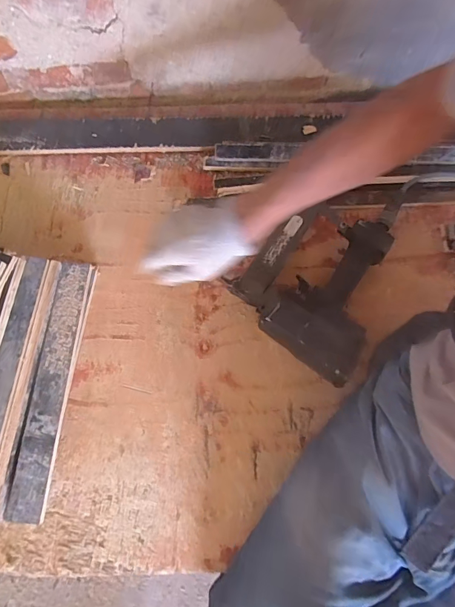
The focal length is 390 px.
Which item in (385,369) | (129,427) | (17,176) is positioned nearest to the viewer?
(385,369)

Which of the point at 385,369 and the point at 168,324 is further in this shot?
the point at 168,324

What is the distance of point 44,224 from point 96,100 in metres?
0.295

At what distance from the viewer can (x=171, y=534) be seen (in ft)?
1.940

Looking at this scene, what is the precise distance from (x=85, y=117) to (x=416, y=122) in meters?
0.595

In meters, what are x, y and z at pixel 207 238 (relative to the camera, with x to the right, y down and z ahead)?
(-0.028, -0.083, 0.449)

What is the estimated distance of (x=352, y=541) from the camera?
1.687 feet

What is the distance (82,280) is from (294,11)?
1.859ft

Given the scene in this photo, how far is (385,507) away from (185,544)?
0.906 feet

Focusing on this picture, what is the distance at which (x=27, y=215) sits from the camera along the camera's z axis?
66.6 cm

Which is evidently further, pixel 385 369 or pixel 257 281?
pixel 257 281

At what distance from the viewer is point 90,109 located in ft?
2.332

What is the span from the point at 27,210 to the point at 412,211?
709 millimetres

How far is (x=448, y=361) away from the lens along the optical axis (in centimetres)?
47.5

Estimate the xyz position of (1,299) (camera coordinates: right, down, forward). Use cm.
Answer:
(-33.6, -1.3, 54.4)

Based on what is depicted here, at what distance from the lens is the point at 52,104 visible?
0.713 metres

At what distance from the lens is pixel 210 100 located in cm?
77.6

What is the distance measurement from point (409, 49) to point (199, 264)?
62.2 centimetres

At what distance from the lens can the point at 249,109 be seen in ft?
2.488

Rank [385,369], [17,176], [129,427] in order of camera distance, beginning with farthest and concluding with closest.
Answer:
[17,176]
[129,427]
[385,369]

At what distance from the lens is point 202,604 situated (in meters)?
1.163

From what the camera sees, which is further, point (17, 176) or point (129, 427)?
point (17, 176)

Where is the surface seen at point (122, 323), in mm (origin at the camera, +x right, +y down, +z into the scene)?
(-182, 24, 639)
